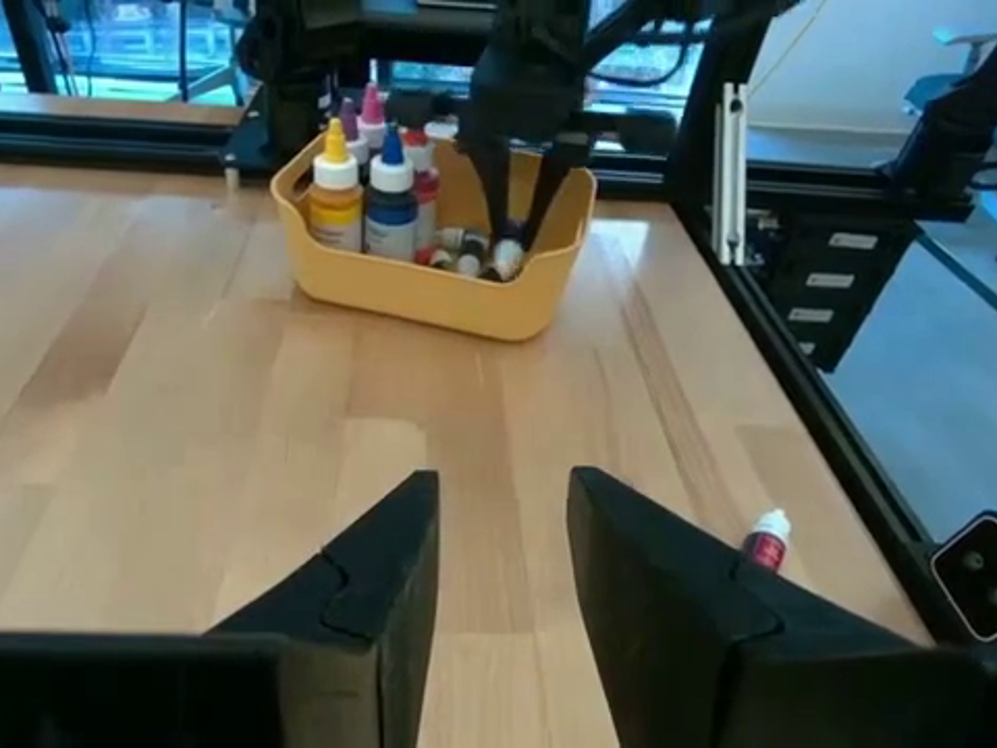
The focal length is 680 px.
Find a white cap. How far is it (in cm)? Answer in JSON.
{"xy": [331, 173], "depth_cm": 42.0}
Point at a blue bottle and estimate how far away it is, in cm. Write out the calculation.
Location: (391, 204)
Endpoints: (390, 127), (390, 256)
Size in the image = 256 - 127 = 129 px
True size: about 8.1 cm
Depth = focal length * true size / size in the image = 680 * 8.1 / 129 = 42.7 cm
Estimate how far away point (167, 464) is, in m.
0.356
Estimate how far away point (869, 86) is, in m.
2.835
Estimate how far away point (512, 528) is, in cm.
34.4
